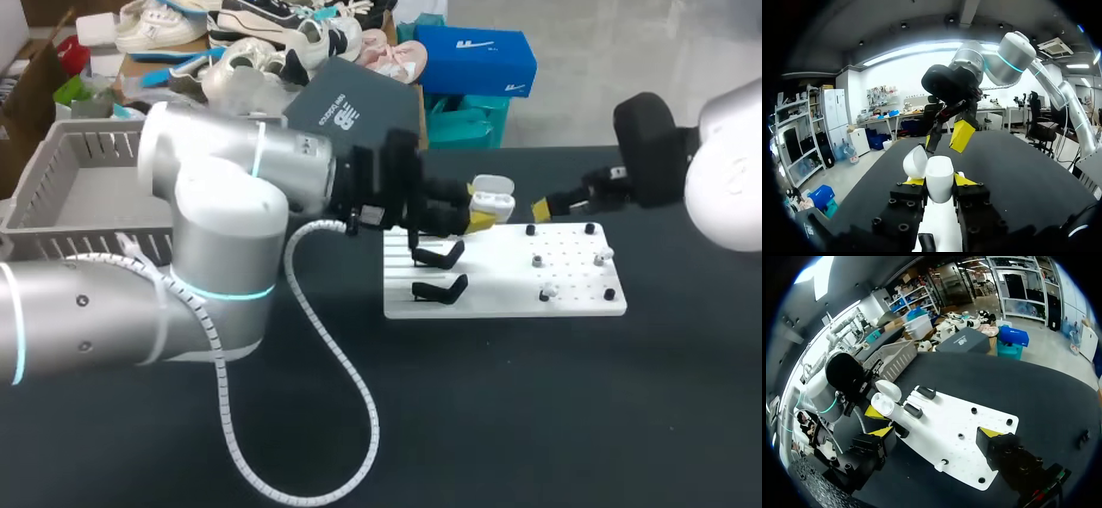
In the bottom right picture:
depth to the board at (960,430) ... 212 mm
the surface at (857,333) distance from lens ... 1470 mm
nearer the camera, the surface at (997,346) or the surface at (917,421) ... the surface at (917,421)
